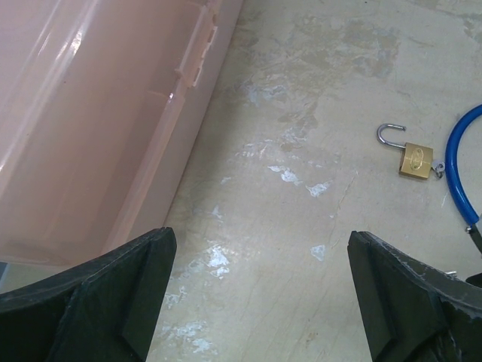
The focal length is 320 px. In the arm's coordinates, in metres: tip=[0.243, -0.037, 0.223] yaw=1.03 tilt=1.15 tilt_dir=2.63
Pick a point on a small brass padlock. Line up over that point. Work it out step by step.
Small brass padlock: at (414, 160)
Spot straight below the gripper: (280, 265)
Offset right in the picture ≈ 0.151 m
Offset up in the picture ≈ 0.114 m
Picture right, in the arm's axes = (cos(yaw), sin(yaw)) = (cos(1.03), sin(1.03)) = (0.515, 0.857)
Picture up, in the arm's axes = (-sin(yaw), cos(yaw)) = (-0.857, 0.515)
Move = offset right × picture right + offset up × picture up = 0.151 × (0.515, 0.857) + 0.114 × (-0.857, 0.515) = (-0.020, 0.188) m
Goal = tip + move = (0.243, -0.037) + (-0.020, 0.188) = (0.223, 0.151) m
Distance to move = √((-0.020)² + 0.188²) = 0.189 m
Lined up to begin with (within 0.02 m)? 0.189 ≥ 0.02, so no
